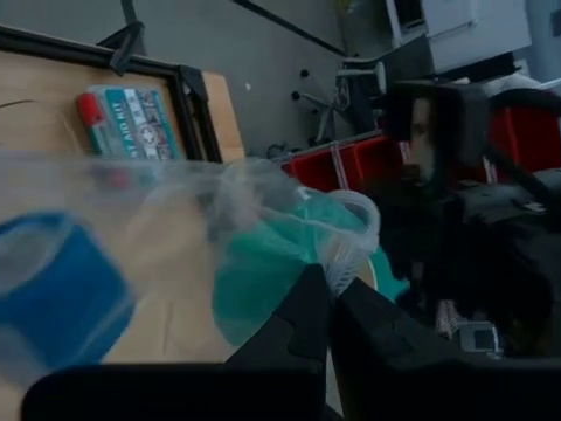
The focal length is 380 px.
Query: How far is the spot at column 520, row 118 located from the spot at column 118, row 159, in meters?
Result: The spot at column 520, row 118 and the spot at column 118, row 159 sit about 1.832 meters from each other.
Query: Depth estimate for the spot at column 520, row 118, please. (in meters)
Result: The range from the camera to the spot at column 520, row 118 is 1.710 meters.
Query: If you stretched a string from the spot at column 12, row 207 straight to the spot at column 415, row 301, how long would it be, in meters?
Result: Between the spot at column 12, row 207 and the spot at column 415, row 301, the distance is 0.417 meters.
